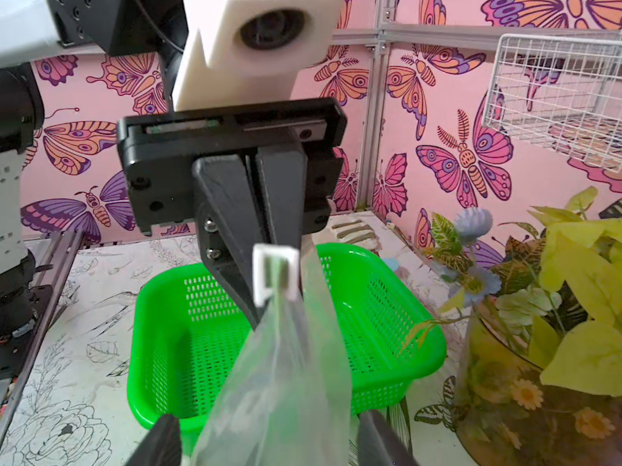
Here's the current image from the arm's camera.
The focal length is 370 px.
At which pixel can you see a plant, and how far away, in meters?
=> (609, 327), 0.276 metres
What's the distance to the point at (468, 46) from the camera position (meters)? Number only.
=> 0.618
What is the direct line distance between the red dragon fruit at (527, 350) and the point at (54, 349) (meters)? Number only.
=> not in this picture
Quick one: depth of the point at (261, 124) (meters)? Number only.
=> 0.166
